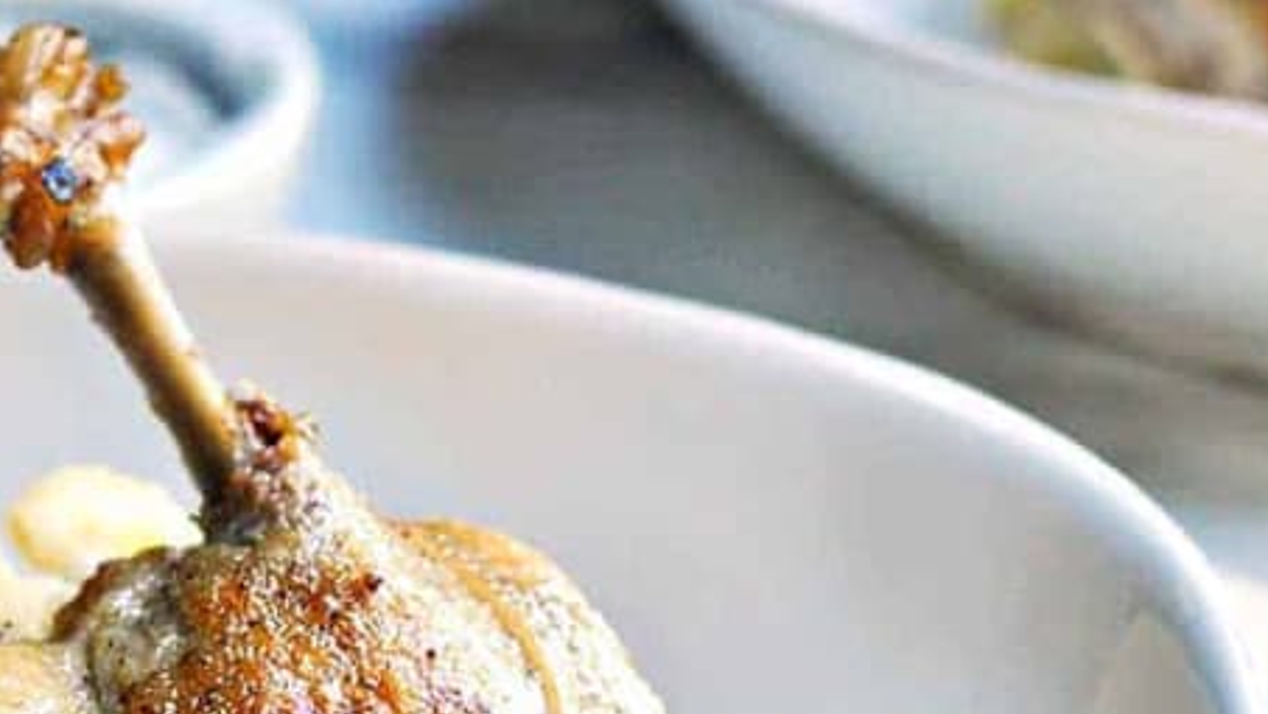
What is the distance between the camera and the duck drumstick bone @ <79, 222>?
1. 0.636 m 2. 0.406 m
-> 1. 0.636 m
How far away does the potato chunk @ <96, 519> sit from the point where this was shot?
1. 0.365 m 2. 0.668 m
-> 2. 0.668 m
